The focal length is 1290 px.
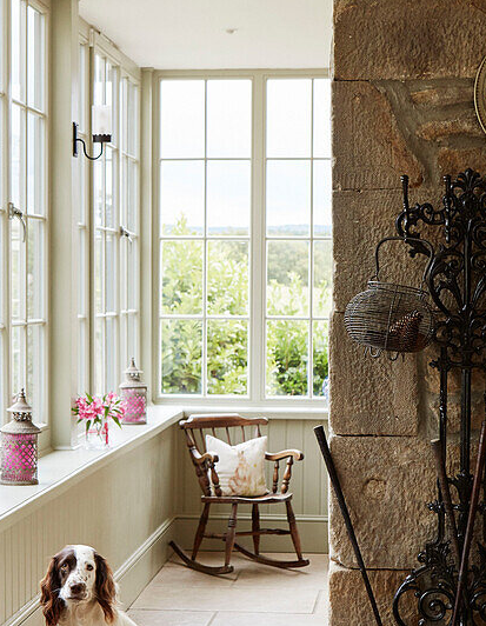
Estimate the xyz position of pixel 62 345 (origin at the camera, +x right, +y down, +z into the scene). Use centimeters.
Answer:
(-82, 15, 584)

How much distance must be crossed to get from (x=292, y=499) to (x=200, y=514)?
1.85ft

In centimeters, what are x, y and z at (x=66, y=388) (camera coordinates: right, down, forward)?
(-80, 35, 583)

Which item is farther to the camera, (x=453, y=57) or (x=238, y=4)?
(x=238, y=4)

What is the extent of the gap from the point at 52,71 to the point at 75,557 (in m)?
2.81

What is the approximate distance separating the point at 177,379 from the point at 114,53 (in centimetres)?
215

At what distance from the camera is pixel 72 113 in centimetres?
599

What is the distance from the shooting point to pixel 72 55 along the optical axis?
5.86 meters

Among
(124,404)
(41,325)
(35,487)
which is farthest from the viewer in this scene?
(124,404)

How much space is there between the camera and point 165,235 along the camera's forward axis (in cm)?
813

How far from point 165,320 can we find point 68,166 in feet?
7.93

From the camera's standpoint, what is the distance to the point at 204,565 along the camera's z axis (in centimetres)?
732

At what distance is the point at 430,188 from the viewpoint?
11.1ft

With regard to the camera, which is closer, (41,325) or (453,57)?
(453,57)

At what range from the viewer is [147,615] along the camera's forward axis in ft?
20.1

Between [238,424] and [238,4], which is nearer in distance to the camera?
[238,4]

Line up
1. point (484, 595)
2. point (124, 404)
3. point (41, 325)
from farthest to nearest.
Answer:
1. point (124, 404)
2. point (41, 325)
3. point (484, 595)

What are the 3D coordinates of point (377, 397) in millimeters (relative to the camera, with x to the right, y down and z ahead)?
(347, 218, 3401)

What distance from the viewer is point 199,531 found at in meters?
7.23

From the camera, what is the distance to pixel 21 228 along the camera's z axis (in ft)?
17.6

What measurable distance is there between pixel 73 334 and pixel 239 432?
2073mm

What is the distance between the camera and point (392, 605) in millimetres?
3386

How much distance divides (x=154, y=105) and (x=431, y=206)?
194 inches
